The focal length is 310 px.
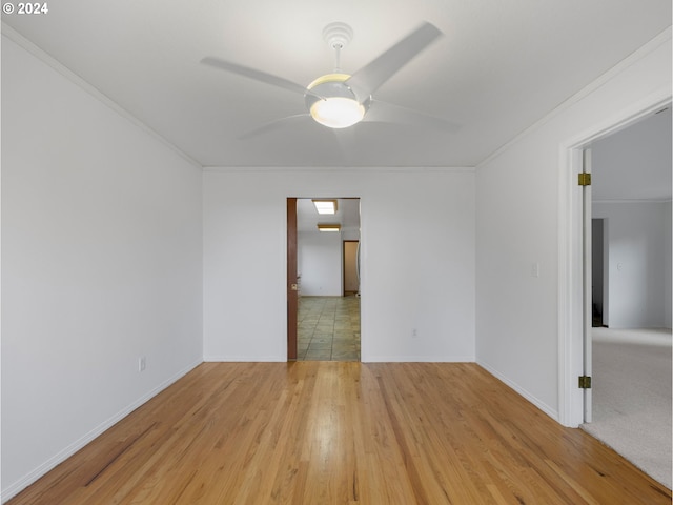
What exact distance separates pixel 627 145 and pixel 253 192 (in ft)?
13.6

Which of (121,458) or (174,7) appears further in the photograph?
(121,458)

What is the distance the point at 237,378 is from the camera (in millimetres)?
3283

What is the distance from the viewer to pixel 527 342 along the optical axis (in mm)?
2795

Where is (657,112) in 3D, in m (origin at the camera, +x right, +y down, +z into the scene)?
(1.84, -0.80, 1.75)

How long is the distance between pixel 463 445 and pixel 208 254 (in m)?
3.30

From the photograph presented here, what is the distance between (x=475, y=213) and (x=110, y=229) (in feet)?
12.5

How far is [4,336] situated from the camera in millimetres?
1562

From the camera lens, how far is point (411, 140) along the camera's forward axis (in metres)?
3.01

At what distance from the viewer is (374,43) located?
5.39 feet

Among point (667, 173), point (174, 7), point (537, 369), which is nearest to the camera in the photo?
point (174, 7)

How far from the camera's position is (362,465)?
1.88 m

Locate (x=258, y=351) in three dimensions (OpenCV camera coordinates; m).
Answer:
(-0.98, 1.25, 3.83)

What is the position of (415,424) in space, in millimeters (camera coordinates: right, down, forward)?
(613, 1327, 2357)

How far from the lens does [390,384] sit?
10.3ft

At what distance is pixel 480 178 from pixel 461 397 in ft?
8.23

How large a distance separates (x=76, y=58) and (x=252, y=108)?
41.3 inches

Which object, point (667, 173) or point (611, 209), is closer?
point (667, 173)

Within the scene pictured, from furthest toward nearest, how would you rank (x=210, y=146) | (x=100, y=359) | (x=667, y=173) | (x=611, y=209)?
(x=611, y=209) → (x=667, y=173) → (x=210, y=146) → (x=100, y=359)

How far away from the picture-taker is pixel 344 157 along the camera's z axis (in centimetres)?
348

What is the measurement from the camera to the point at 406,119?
253cm

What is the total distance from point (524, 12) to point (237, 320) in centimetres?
377

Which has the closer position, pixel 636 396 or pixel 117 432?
pixel 117 432
